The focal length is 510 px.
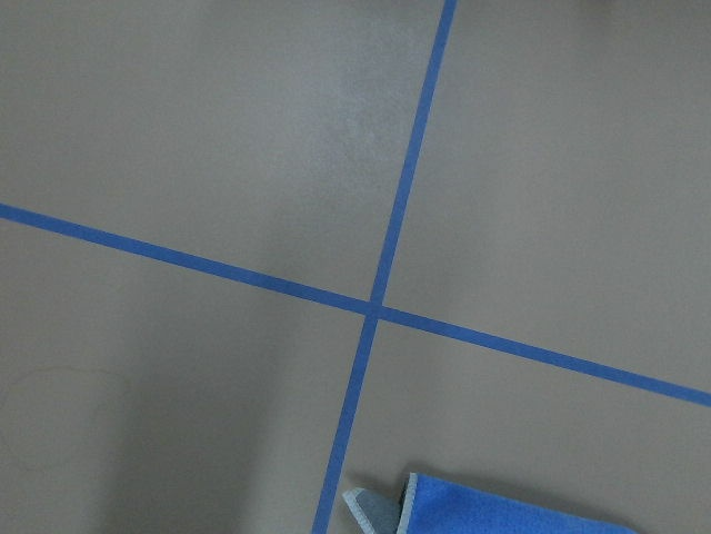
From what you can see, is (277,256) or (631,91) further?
(631,91)

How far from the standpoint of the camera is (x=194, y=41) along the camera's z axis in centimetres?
40.8

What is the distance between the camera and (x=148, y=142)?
389 mm

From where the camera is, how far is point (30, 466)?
0.34 metres

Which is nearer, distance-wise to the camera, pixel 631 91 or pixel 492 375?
pixel 492 375

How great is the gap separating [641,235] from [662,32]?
0.19 metres

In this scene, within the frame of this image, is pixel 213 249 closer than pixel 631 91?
Yes

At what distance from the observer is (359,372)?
373mm

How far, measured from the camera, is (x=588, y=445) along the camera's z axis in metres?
0.38

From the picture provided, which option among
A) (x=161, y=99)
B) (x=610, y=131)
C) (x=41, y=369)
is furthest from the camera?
(x=610, y=131)

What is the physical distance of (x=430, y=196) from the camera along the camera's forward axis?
40.5cm

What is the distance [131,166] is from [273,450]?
0.23 m

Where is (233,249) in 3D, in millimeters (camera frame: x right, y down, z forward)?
(-91, -12, 380)

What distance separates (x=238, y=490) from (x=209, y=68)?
315 mm

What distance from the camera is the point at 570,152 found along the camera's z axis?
16.73 inches

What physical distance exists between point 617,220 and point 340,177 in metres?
0.23

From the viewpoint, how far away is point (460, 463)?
36.9cm

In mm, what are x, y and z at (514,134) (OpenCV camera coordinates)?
(130, -108, 423)

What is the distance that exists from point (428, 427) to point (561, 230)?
188 mm

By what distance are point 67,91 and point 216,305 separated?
0.20 meters

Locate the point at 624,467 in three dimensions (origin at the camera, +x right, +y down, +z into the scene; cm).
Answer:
(19.9, 15.0, 38.1)

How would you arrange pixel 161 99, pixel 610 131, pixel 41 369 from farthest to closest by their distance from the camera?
pixel 610 131 > pixel 161 99 > pixel 41 369

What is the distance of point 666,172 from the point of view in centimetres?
43.1
